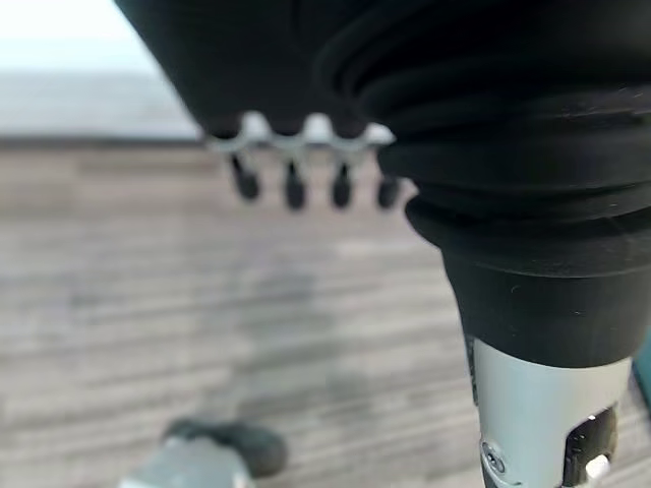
Query: Relative to the camera, is the spot at 275,420 nearer than the spot at 551,442? Yes or no?
Result: No.
Query: How far away does the spot at 164,337 sit from the point where this was shot? [inches]
Result: 21.3 inches.
Query: What's the distance from my viewpoint to the spot at 158,340? [inches]
Result: 21.2 inches.
Query: What distance separates the spot at 528,185 from the camera? [inches]
Result: 2.7 inches.
Query: Would you say the spot at 561,288 is behind the spot at 420,311, depth-wise, from the camera's view? Yes or no?
Result: No.
